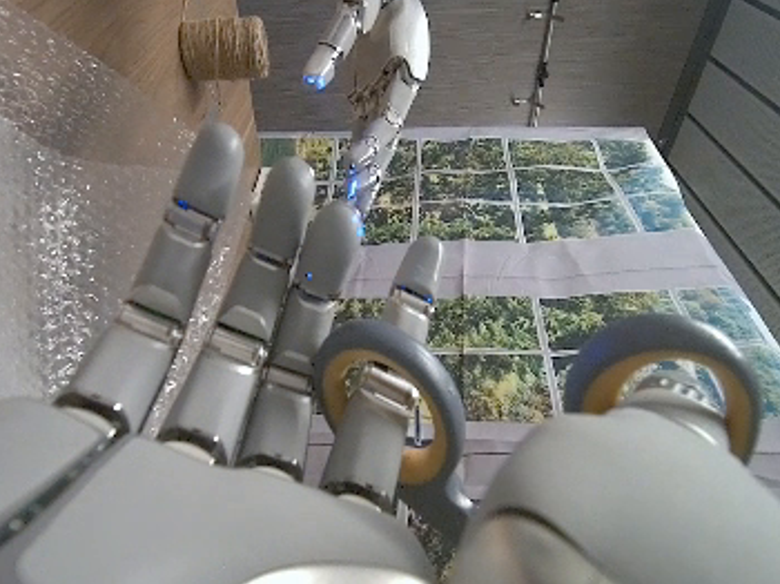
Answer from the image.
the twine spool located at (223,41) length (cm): 11.4
